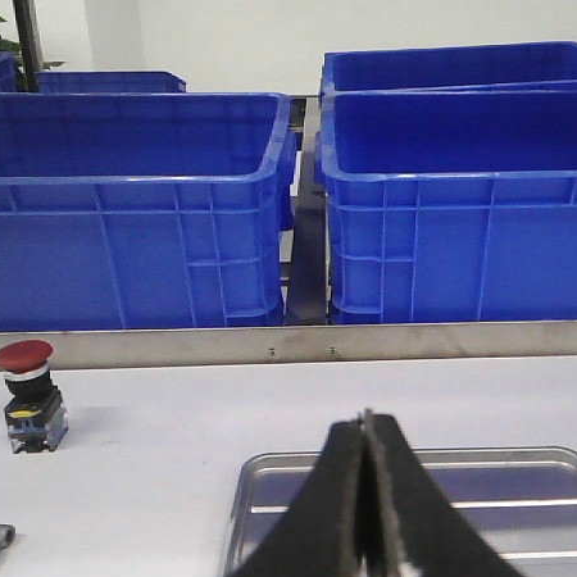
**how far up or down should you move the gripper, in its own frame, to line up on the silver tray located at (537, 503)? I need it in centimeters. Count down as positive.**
19.6

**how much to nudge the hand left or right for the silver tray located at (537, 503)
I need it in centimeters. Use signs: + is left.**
-11.5

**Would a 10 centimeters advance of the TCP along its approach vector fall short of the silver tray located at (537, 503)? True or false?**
true

